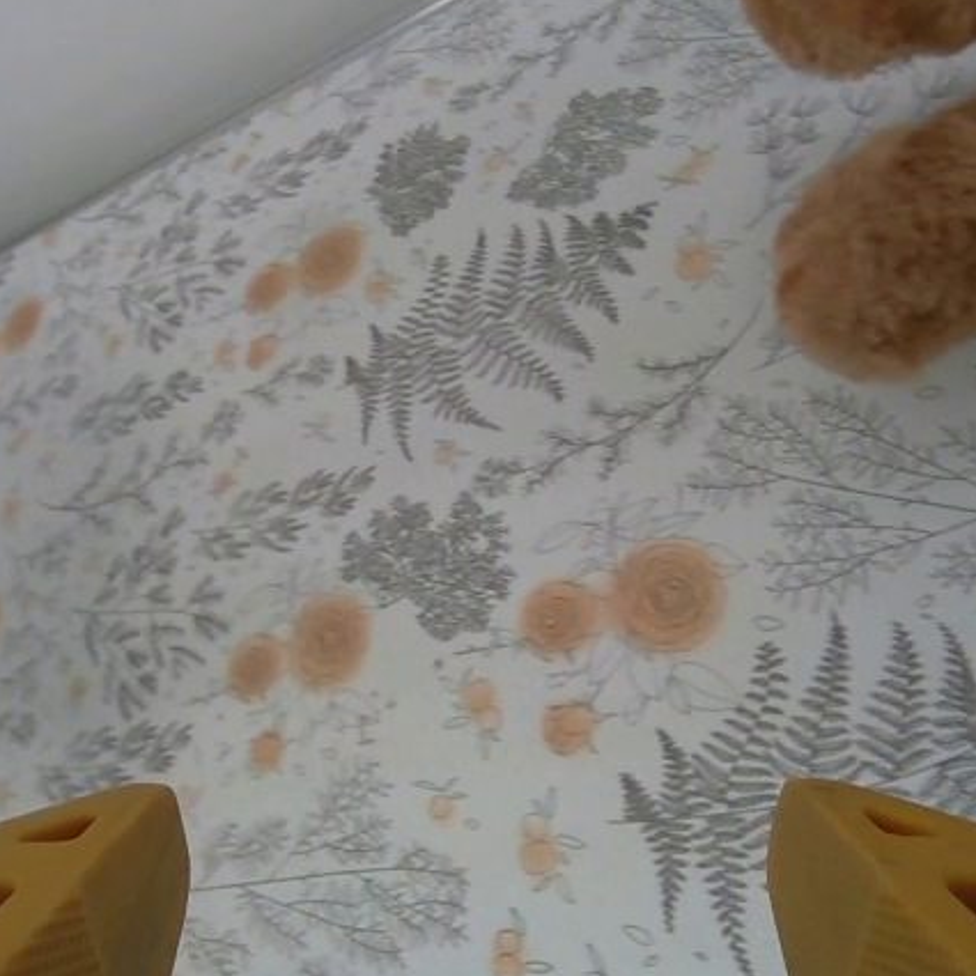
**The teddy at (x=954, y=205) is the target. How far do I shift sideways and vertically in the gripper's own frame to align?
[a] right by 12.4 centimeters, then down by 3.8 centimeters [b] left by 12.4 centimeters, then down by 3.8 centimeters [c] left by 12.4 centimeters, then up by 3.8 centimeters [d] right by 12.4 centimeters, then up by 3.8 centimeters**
d

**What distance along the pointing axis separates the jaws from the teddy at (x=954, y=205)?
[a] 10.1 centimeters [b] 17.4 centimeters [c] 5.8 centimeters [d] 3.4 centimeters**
b

